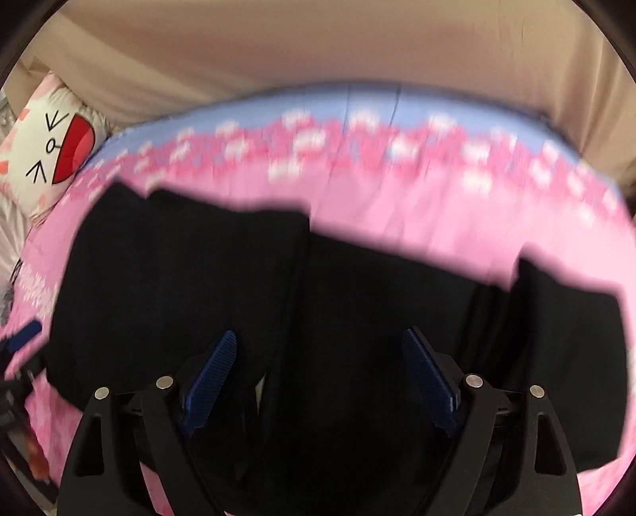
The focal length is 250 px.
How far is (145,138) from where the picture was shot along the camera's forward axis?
35.6cm

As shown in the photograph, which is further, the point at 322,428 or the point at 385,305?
the point at 385,305

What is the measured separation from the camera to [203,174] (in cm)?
24.5

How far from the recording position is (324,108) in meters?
0.28

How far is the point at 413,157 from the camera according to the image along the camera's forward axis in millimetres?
217

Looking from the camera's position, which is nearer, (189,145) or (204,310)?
(204,310)

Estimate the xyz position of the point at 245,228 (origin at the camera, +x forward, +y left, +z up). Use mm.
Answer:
(154, 48, 24)

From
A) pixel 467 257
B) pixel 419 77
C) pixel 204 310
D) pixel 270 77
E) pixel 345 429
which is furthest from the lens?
pixel 270 77

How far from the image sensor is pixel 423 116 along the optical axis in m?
0.25

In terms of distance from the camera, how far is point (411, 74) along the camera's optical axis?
231 millimetres

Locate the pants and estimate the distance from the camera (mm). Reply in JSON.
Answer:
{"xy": [302, 302], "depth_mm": 143}

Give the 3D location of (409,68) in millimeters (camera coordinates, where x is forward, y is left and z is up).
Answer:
(220, -113, 249)

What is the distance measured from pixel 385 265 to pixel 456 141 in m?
0.20

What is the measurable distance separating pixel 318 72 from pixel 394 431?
0.39 metres

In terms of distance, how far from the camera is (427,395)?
0.08 meters

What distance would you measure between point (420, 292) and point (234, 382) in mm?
119

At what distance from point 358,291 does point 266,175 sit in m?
0.15

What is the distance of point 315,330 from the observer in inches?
5.26
